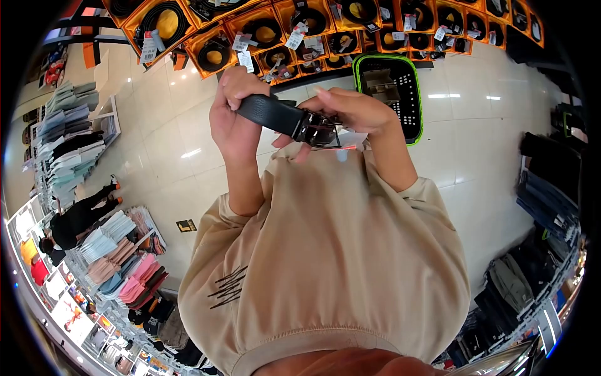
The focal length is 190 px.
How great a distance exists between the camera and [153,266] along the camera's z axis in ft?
5.40

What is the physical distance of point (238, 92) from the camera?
18.7cm

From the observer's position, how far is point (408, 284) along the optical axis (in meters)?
0.19

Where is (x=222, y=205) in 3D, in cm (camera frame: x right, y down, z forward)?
(-16.2, 2.9, 39.6)

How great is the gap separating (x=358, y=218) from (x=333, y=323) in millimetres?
163

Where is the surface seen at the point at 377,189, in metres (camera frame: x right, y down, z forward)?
(0.170, -0.007, 0.392)

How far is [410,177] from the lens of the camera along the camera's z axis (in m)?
0.32

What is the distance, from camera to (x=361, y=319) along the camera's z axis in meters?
0.16

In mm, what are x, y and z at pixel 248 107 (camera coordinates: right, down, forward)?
(-60, -104, 214)

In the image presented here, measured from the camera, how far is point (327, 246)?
9.47 inches

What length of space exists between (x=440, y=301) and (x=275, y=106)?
32.4 centimetres

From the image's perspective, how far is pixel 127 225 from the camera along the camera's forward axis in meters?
1.40

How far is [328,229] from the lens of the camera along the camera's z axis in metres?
0.27

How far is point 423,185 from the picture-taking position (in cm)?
32.8
